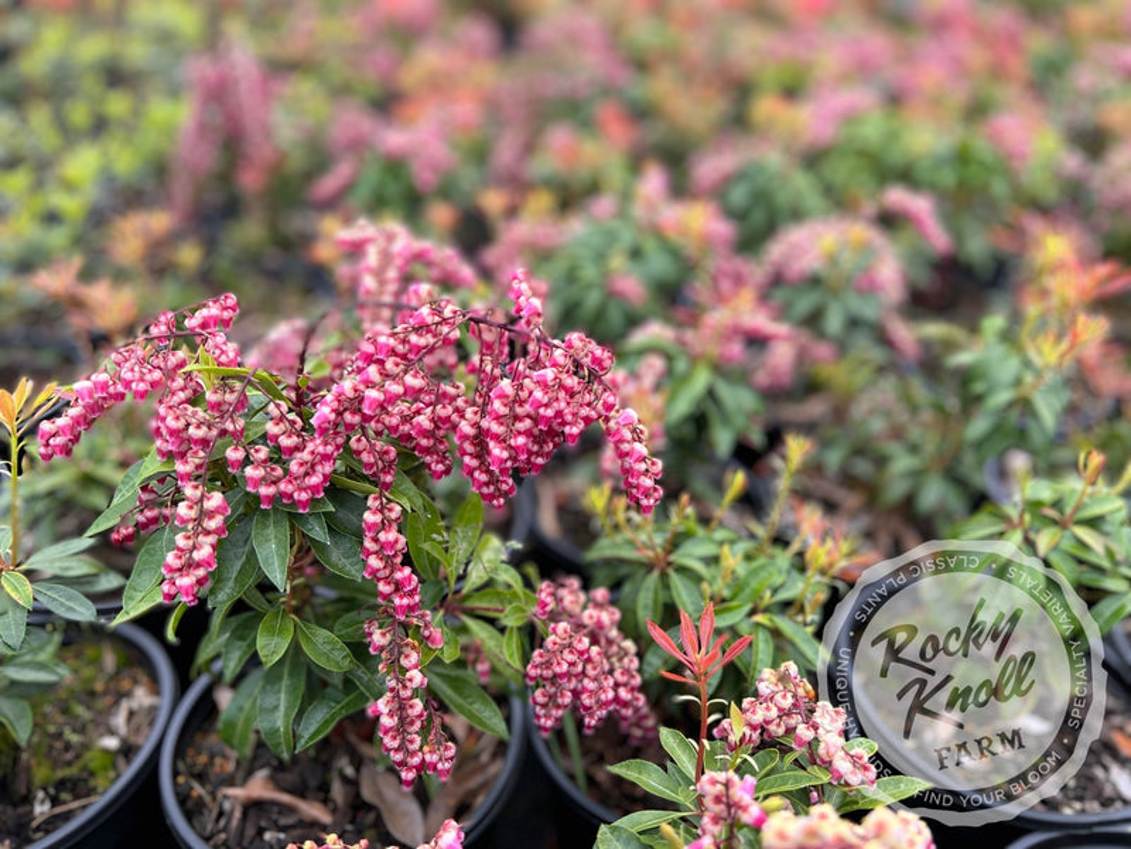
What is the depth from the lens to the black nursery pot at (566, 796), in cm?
52.2
